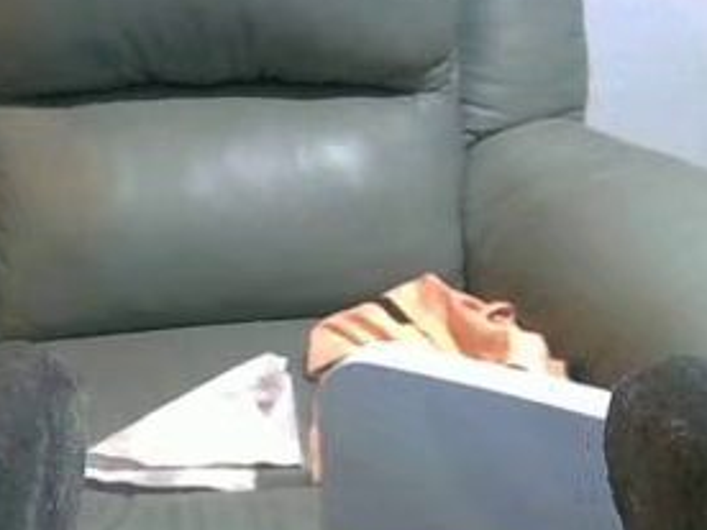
> Which is the more faraway one, the point at column 21, row 413 or the point at column 265, row 157?
the point at column 265, row 157
> Measure the straight-line distance from the point at column 698, row 467 to the point at column 42, row 303. No need to be exact.
975 millimetres
> Estimate the camera's range to the point at column 42, row 303. No need to be exact.
998 millimetres
> Can you measure the point at column 21, row 413 to the point at column 572, row 364? No need to be exact.
860 millimetres
> Camera-to-point at column 698, row 467 range? No need to be exact.
83 millimetres
> What depth would a depth sensor at the camera report for the point at column 329, row 500? No need to be exact.
607 millimetres
